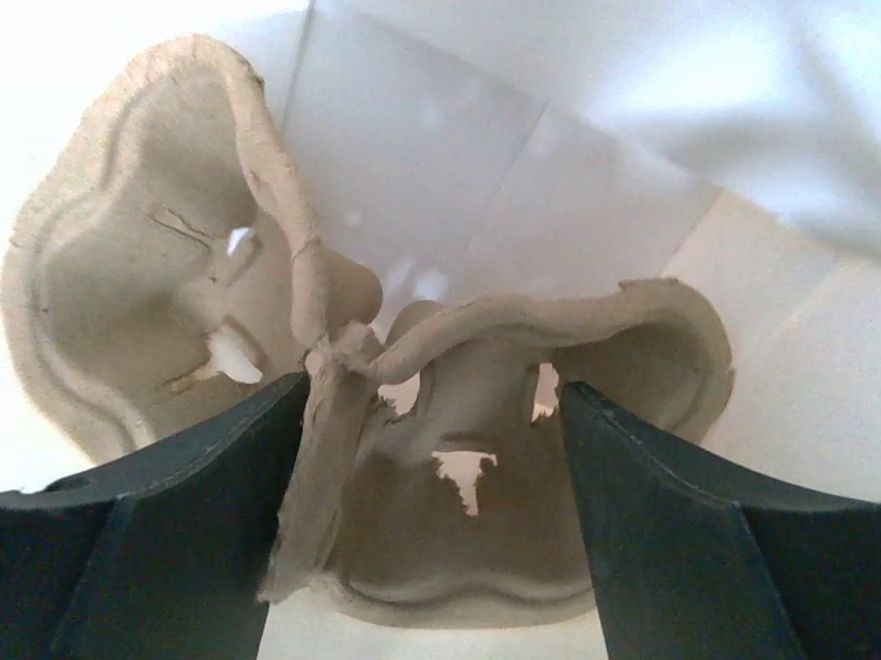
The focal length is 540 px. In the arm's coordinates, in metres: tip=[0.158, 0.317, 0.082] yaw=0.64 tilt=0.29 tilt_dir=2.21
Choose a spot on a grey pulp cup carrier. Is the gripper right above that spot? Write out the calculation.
Grey pulp cup carrier: pixel (483, 468)
Where the gripper would land: (432, 394)
Offset right in the picture ≈ 0.014 m
Offset up in the picture ≈ -0.010 m
Picture right, in the arm's axes = (cos(yaw), sin(yaw)) = (cos(0.64), sin(0.64)) = (0.802, 0.597)
Picture up, in the arm's axes = (-sin(yaw), cos(yaw)) = (-0.597, 0.802)
Move = offset right × picture right + offset up × picture up = 0.014 × (0.802, 0.597) + (-0.010) × (-0.597, 0.802) = (0.017, 0.000) m
New position = tip + move = (0.158, 0.317) + (0.017, 0.000) = (0.175, 0.317) m
Length of the move = √(0.017² + 0.000²) = 0.017 m
Lined up (within 0.02 m)? 0.017 < 0.02, so yes
